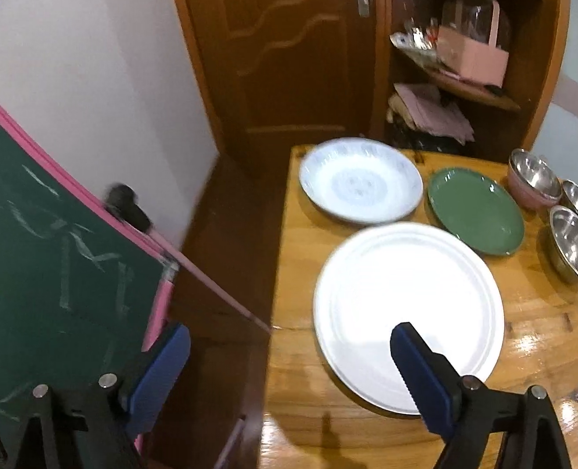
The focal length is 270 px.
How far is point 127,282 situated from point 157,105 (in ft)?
2.54

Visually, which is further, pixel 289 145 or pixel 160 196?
pixel 289 145

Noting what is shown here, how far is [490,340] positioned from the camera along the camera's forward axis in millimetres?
220

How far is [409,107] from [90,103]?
3.603 ft

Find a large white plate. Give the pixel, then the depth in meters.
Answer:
(409, 305), 0.274 meters

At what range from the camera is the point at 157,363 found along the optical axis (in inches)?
3.02

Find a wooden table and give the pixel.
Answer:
(377,458)

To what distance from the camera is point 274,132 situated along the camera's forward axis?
140.2cm

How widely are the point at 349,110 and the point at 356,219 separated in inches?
45.20

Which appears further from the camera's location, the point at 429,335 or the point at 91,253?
the point at 91,253

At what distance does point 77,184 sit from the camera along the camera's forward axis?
32.3cm

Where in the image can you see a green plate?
(475,213)

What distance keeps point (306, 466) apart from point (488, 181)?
1.581ft

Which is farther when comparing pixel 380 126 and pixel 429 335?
pixel 380 126

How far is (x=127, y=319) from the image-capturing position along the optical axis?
0.37 metres

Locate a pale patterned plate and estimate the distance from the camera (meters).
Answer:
[361, 179], 0.396 meters

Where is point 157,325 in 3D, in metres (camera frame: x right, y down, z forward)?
(-0.237, 0.161, 0.425)

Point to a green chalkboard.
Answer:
(25, 262)

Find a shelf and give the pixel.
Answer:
(480, 94)

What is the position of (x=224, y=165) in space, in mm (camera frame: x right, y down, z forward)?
(-382, -415, 1534)

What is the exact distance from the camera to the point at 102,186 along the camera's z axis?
0.63 meters

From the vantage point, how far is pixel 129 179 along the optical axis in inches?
29.75

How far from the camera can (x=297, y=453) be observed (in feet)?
0.63
